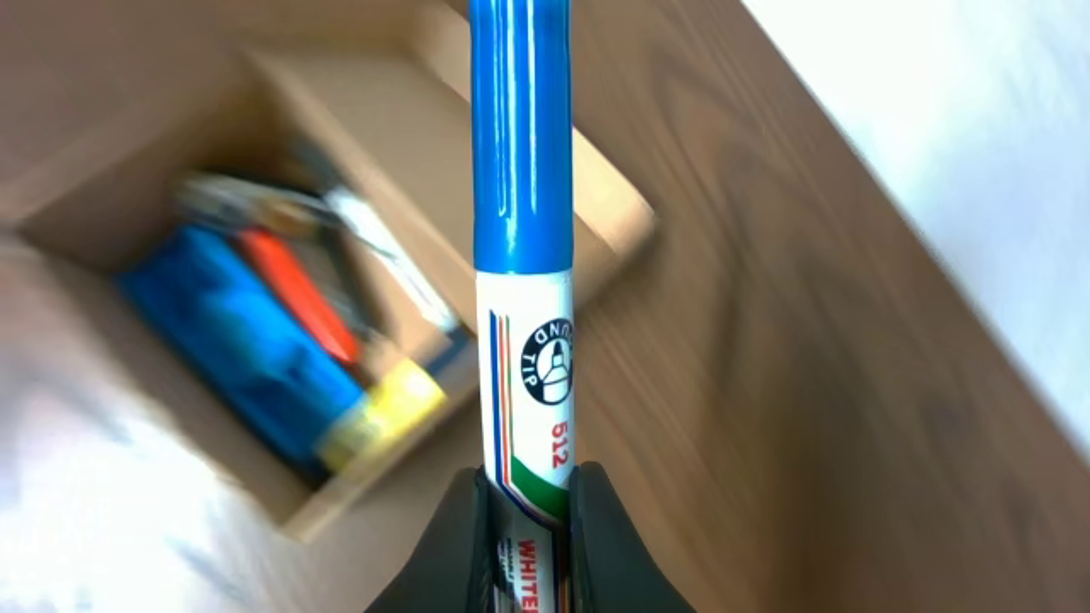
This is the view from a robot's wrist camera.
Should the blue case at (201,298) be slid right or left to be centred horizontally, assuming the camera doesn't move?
right

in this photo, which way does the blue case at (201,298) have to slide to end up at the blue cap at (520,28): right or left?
right

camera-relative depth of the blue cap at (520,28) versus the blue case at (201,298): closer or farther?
closer

